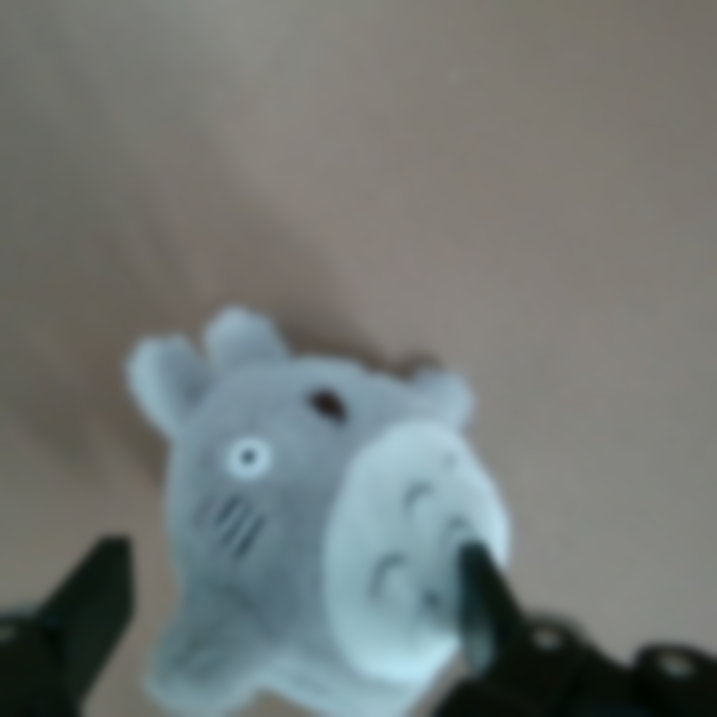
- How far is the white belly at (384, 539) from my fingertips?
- About 1.5 in.
